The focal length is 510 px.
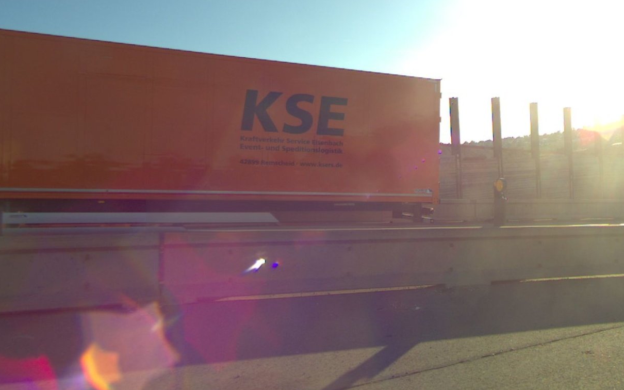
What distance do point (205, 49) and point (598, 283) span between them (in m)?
8.89

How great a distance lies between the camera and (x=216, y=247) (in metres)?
6.41

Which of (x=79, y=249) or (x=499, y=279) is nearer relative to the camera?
(x=79, y=249)

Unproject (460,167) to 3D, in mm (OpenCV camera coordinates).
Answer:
(3925, -698, 12980)

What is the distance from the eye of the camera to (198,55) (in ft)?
37.2

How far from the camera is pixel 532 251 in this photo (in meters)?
7.35

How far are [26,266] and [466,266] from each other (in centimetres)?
536

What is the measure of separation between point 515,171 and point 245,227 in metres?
25.1

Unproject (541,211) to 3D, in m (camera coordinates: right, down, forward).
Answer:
(9.06, 0.65, 19.02)

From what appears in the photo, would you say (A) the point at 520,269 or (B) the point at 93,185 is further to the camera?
(B) the point at 93,185

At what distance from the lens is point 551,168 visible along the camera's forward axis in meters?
29.4

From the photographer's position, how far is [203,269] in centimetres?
637

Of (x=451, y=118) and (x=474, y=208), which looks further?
(x=474, y=208)

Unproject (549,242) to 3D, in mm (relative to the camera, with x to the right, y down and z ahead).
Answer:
(3652, 705, 7410)

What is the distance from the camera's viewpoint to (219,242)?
252 inches

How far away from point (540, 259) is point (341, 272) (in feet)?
10.4

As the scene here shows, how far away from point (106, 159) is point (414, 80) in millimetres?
7190

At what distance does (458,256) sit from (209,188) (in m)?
6.20

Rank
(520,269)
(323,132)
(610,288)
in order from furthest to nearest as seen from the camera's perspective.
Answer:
(323,132)
(520,269)
(610,288)

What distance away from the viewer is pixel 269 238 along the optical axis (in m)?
6.47

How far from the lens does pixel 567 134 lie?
29909 mm

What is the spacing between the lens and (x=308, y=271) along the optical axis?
6698 mm

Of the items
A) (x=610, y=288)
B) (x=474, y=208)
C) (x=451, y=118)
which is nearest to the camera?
(x=610, y=288)
